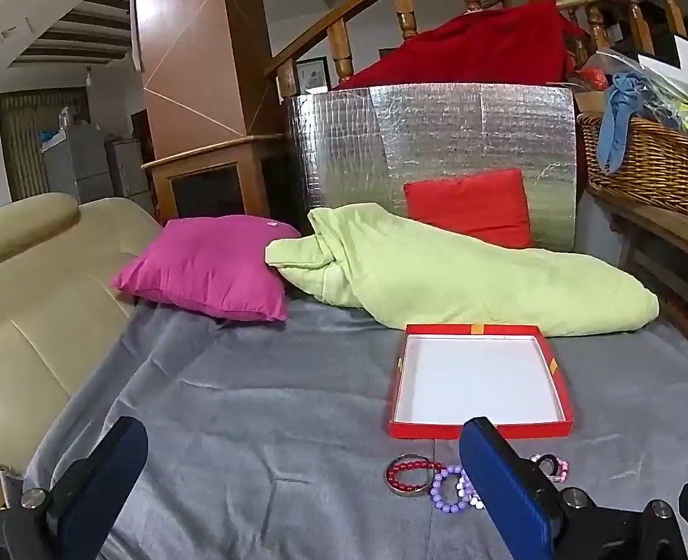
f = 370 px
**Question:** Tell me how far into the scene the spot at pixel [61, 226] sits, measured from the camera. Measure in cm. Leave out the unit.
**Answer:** 76.7

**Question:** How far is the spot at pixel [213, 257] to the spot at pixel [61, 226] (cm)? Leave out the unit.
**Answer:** 47.3

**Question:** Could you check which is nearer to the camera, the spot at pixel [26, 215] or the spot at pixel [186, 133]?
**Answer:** spot at pixel [26, 215]

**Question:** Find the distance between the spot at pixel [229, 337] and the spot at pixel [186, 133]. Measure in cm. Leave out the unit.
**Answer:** 74.9

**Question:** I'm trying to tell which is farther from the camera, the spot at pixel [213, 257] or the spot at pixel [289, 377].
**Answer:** spot at pixel [213, 257]

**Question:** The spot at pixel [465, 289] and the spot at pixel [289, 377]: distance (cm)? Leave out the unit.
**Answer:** 37.7

